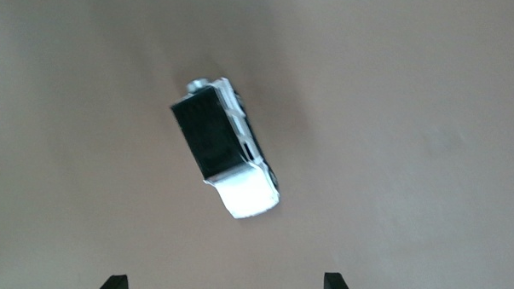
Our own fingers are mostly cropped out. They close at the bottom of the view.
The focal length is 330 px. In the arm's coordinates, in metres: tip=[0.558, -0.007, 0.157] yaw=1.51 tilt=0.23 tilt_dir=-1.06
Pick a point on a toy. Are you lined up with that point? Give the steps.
Toy: at (227, 147)
Where the gripper would land: (267, 193)
Error right in the image ≈ -0.031 m
Error up in the image ≈ 0.044 m
Image right, in the arm's axes = (cos(yaw), sin(yaw)) = (cos(1.51), sin(1.51)) = (0.061, 0.998)
Image up, in the arm's axes = (-sin(yaw), cos(yaw)) = (-0.998, 0.061)
Move = error right * image right + error up * image up = -0.031 * (0.061, 0.998) + 0.044 * (-0.998, 0.061) = (-0.046, -0.028) m
New position = tip + move = (0.558, -0.007) + (-0.046, -0.028) = (0.512, -0.035) m
Distance to move = sqrt((-0.046)^2 + (-0.028)^2) = 0.054 m
Lined up (within 0.02 m)? 0.054 >= 0.02, so no
